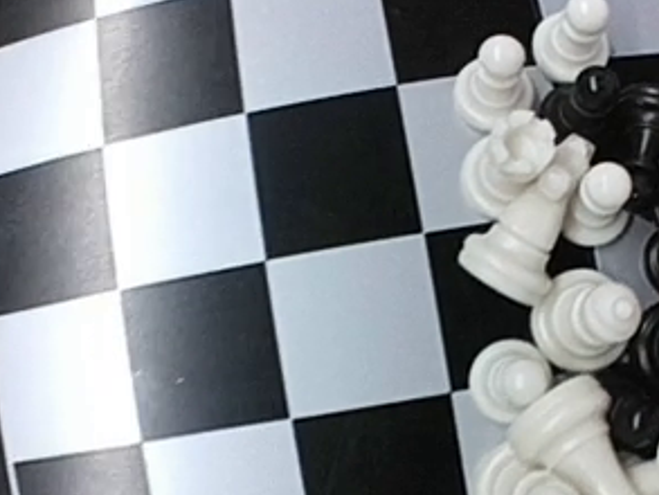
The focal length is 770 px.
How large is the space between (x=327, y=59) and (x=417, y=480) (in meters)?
0.087

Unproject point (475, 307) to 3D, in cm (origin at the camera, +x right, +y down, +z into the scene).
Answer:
(2.8, 1.1, 14.7)

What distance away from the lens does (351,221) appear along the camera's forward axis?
0.152m

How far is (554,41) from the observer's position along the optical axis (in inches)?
5.67

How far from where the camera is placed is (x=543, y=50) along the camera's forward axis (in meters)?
0.147

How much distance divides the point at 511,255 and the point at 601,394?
2.9 cm

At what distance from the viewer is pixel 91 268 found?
0.157 m

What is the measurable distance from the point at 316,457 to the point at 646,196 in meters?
0.080

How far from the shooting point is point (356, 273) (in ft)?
0.493

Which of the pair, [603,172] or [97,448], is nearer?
[603,172]

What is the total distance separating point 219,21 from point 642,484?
125 millimetres

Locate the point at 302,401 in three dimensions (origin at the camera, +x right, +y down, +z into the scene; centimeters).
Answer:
(-0.5, 3.0, 14.7)

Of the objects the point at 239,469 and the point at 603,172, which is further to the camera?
the point at 239,469

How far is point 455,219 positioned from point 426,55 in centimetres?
3.5

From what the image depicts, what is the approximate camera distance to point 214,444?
0.148 m

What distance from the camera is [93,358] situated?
15.4 centimetres

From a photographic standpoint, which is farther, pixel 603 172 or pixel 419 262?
pixel 419 262

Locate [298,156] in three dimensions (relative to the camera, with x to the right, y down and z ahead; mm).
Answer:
(-6, -18, 155)

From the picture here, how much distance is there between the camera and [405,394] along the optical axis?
0.145 metres

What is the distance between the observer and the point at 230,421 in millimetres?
148
